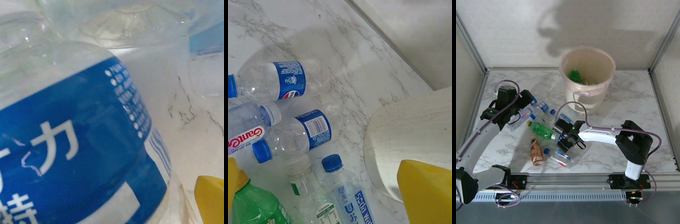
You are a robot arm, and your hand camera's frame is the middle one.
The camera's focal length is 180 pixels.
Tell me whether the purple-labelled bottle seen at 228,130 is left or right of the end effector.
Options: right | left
left
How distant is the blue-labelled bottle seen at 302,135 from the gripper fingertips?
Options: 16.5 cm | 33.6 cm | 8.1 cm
16.5 cm
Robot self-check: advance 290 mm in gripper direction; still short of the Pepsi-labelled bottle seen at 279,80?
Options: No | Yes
No
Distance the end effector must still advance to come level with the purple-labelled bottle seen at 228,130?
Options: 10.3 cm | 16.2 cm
10.3 cm
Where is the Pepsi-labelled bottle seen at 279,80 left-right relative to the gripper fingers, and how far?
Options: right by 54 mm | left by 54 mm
left by 54 mm
